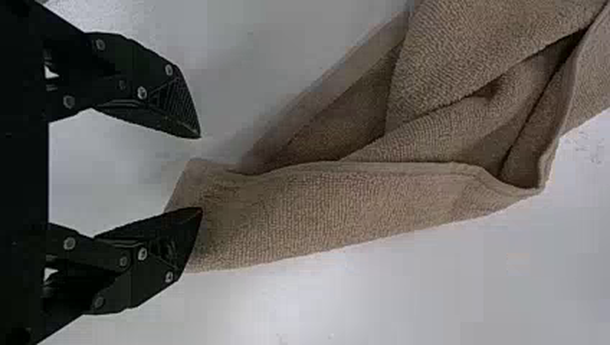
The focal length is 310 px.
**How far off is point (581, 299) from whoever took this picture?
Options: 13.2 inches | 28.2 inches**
13.2 inches

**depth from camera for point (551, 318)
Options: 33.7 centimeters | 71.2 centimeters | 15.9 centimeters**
33.7 centimeters

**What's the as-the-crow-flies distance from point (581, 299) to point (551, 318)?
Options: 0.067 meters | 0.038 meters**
0.038 meters

